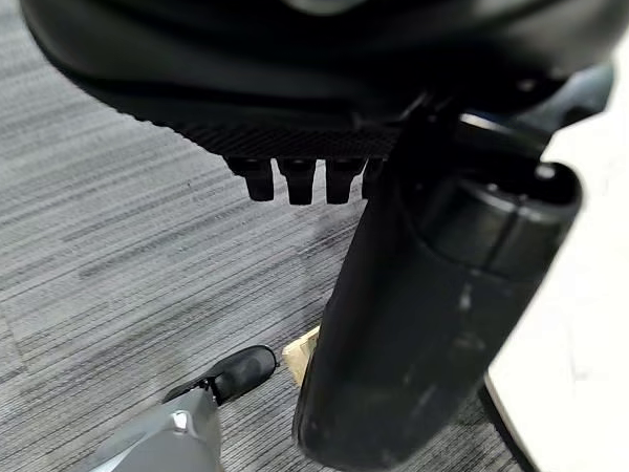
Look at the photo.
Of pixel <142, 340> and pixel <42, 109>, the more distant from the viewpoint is pixel <42, 109>.
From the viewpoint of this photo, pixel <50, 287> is 558 mm away.
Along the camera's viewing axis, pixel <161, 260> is 594 mm out.
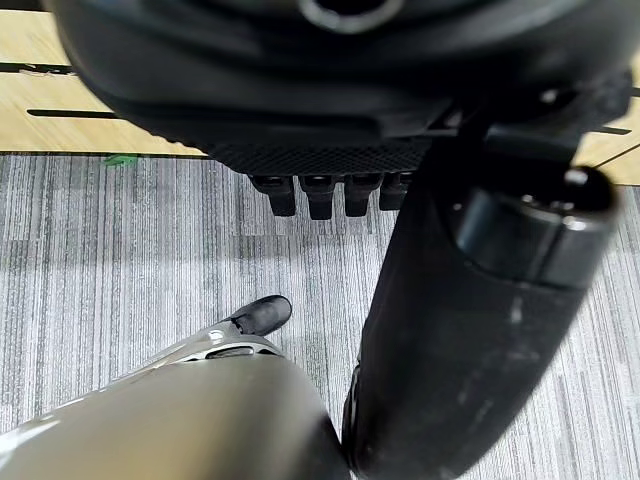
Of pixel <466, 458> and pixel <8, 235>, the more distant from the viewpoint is pixel <8, 235>.
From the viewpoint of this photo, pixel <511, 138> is 67 mm away.
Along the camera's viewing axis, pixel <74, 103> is 399 mm out.
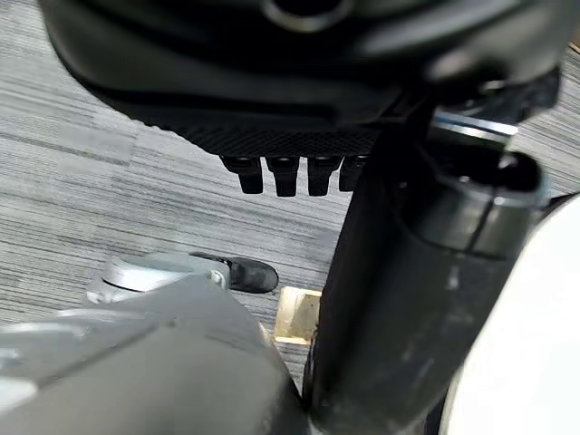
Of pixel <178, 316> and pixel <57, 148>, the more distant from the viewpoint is pixel <57, 148>.
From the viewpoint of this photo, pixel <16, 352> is 79 mm away.
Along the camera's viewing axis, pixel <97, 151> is 559 mm out.
